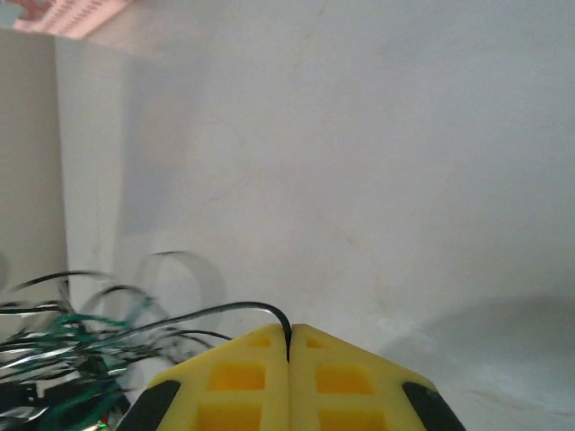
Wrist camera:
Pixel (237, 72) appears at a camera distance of 183 millimetres.
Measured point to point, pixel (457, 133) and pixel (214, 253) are 155 millimetres apart.
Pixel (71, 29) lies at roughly 342 millimetres from the camera.
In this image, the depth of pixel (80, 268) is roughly 522 millimetres.
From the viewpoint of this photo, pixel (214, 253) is 217 millimetres away.
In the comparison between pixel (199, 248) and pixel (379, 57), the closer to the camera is pixel (379, 57).
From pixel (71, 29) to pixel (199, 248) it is 279 millimetres.
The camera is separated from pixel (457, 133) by 103 millimetres.
